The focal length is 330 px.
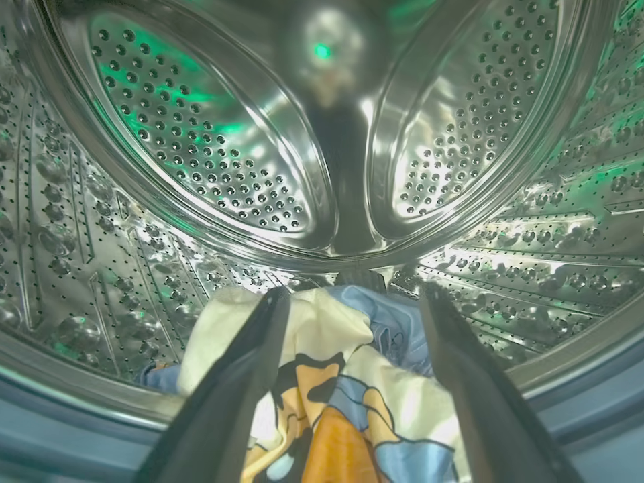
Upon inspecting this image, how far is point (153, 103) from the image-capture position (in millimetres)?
358

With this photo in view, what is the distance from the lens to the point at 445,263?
389mm

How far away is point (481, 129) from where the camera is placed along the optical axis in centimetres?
35.1

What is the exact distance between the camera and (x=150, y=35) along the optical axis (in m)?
0.320

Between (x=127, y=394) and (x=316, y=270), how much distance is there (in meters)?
0.297

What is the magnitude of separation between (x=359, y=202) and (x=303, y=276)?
0.409ft

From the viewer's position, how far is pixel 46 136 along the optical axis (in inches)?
11.96

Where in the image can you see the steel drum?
[202, 135]

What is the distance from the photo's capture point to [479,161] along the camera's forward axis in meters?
0.371

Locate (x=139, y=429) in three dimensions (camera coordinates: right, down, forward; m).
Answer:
(-0.081, 0.084, 0.157)

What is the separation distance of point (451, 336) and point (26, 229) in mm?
313

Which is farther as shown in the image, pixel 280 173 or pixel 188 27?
pixel 280 173

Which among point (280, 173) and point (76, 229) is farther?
point (280, 173)

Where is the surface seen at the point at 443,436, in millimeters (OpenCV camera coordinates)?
(51, 82, 135)

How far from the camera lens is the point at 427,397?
153 millimetres

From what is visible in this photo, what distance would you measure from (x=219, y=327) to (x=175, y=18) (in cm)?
27.5

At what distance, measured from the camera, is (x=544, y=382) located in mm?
160

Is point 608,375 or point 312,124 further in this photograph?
point 312,124
